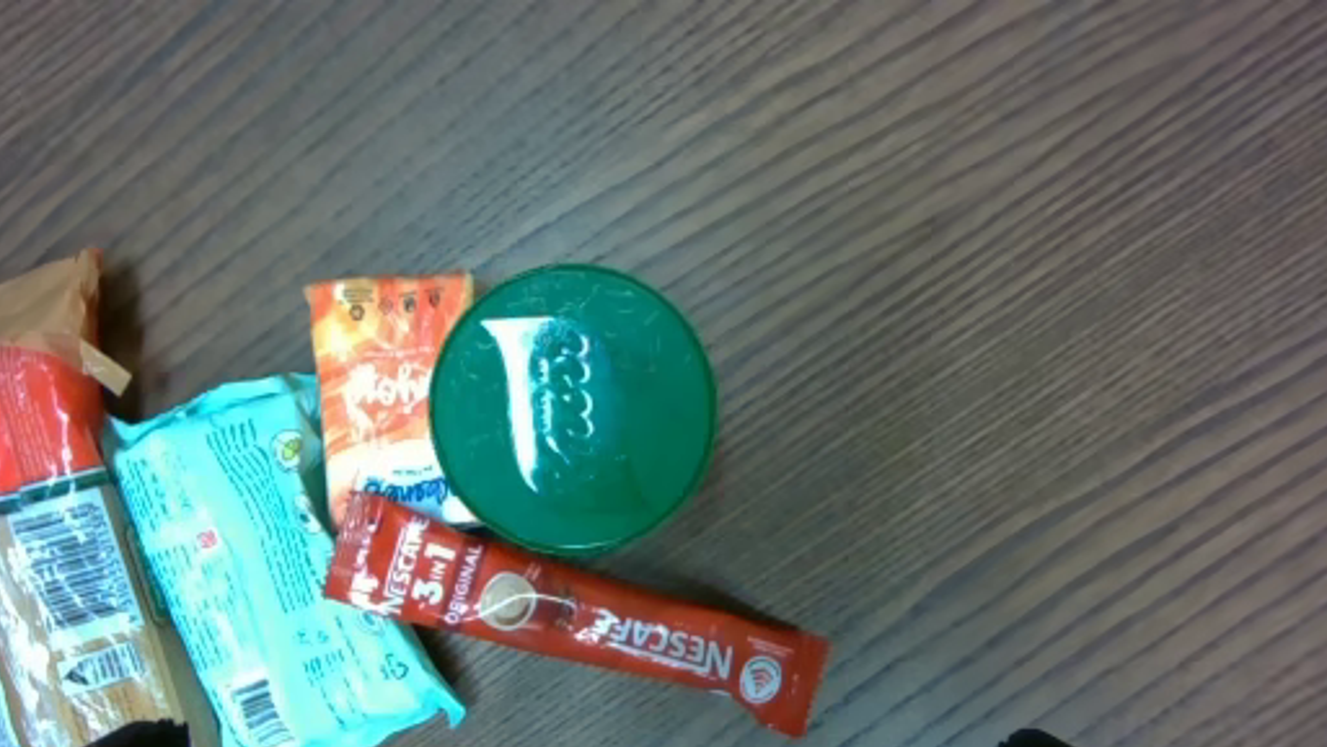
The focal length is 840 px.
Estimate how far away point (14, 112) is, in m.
0.276
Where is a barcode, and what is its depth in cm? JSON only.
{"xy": [252, 696], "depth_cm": 26.2}
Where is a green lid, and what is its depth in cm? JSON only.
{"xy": [575, 383], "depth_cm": 18.7}
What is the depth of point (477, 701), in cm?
28.1
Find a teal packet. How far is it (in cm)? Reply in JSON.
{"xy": [322, 681], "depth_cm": 26.1}
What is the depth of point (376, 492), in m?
0.246
